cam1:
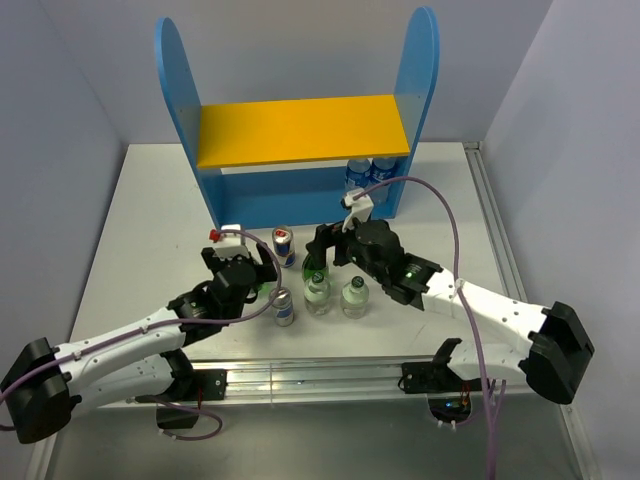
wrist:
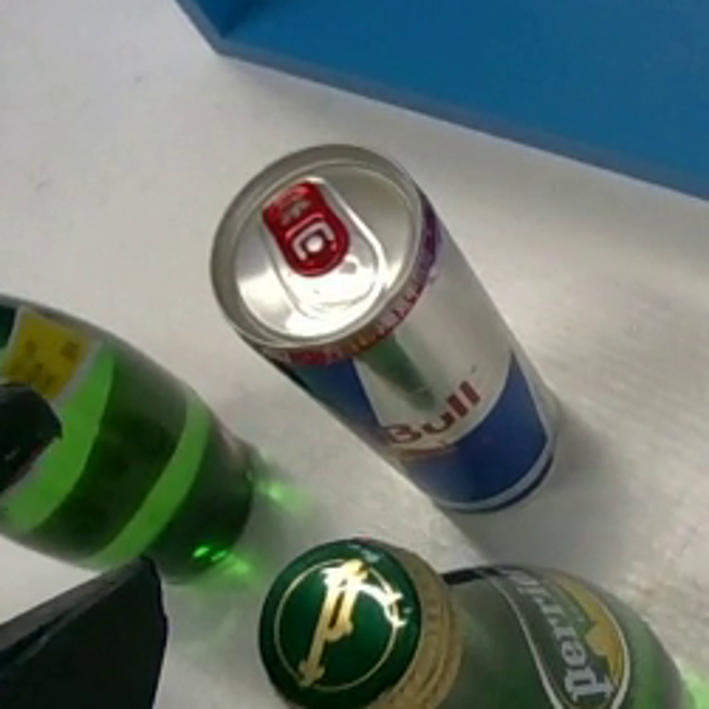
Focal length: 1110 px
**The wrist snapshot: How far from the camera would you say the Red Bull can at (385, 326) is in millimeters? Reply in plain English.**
Roughly 242 mm from the viewpoint.

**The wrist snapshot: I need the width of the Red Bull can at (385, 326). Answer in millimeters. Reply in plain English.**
50 mm wide.

